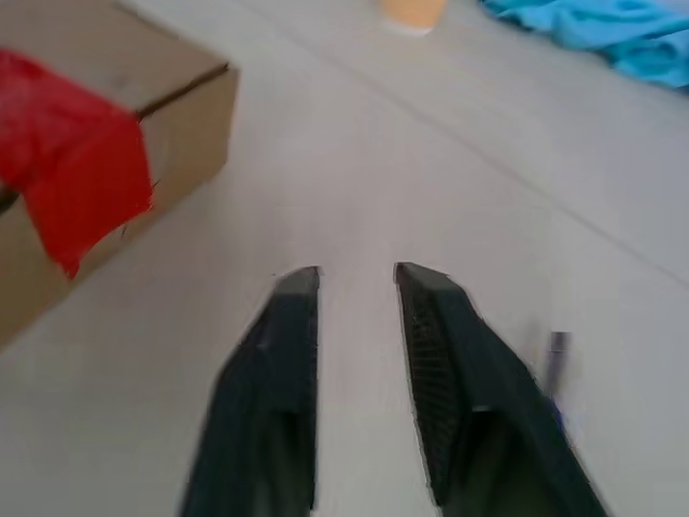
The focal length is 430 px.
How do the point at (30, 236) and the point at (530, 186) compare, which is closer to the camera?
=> the point at (30, 236)
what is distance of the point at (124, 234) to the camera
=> 6.7 inches
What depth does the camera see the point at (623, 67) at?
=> 18.5 inches
